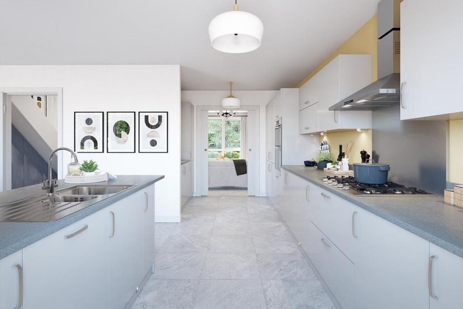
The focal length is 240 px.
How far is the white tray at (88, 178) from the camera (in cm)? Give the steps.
Opposite edges: (64, 180), (108, 177)
Actual size ≈ 34.1 cm
Size in pixels = √((108 - 64)² + (180 - 177)²) = 44 px
Distance from the camera = focal length × actual size / size in pixels = 240 × 34.1 / 44 = 186.0 cm
